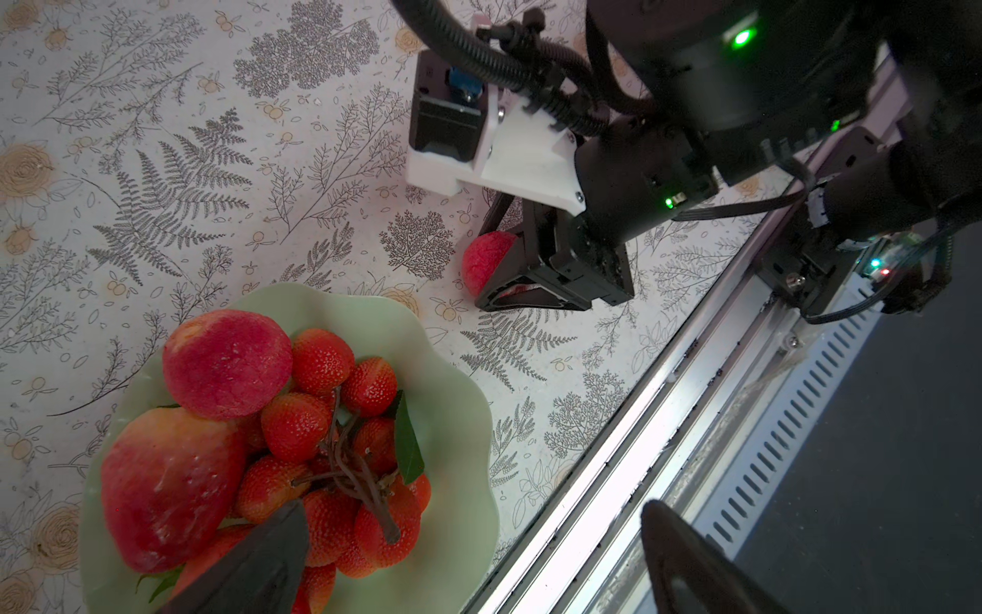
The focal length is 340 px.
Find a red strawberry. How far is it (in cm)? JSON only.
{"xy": [370, 389], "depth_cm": 21.7}
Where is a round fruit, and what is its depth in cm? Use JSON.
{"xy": [226, 352], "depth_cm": 17.0}
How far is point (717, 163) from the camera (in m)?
0.14
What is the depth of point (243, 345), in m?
0.17
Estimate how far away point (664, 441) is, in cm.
28.0
